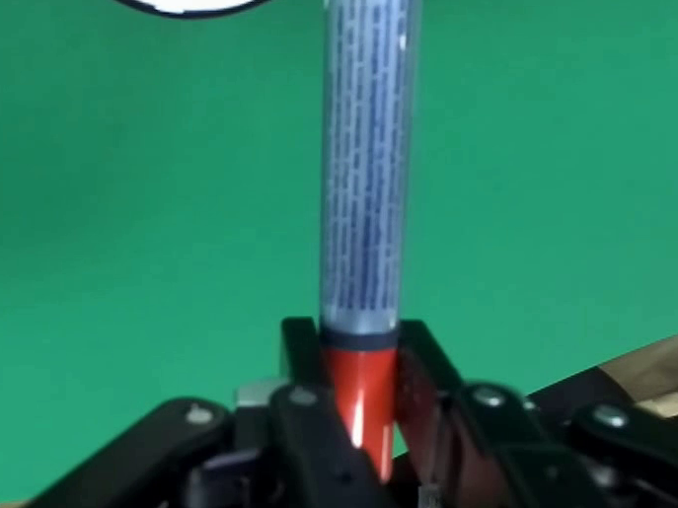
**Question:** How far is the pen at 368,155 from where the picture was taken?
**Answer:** 149 millimetres

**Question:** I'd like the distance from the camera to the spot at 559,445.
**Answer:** 112 millimetres

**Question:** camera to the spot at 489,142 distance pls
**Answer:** 421 millimetres

